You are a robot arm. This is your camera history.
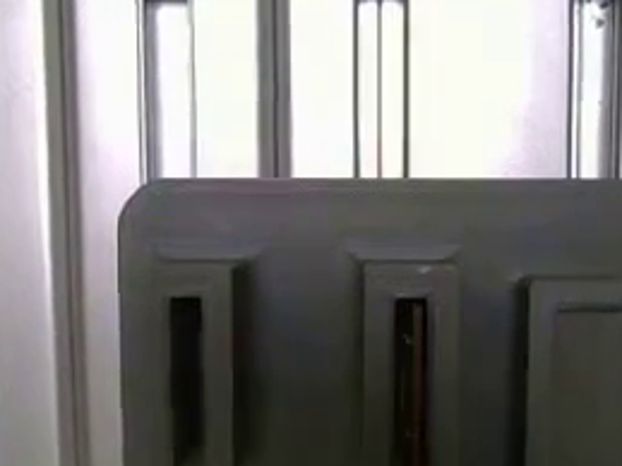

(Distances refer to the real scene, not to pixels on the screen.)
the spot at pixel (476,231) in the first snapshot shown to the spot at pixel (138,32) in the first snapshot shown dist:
7.2cm
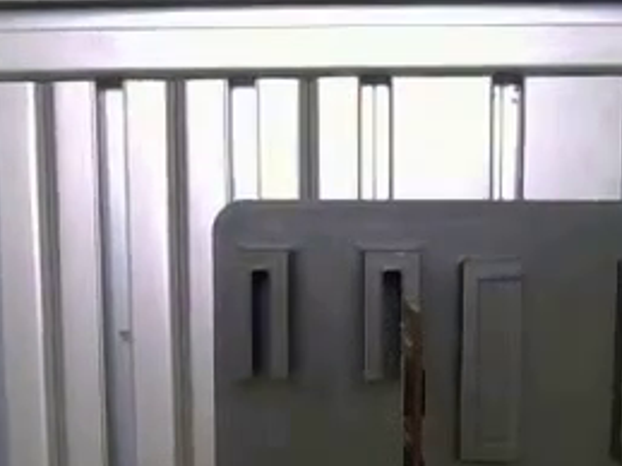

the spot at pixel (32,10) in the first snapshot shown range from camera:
18.0cm
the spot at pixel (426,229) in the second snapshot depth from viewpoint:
27.6cm
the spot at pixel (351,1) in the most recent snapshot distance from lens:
28.9cm
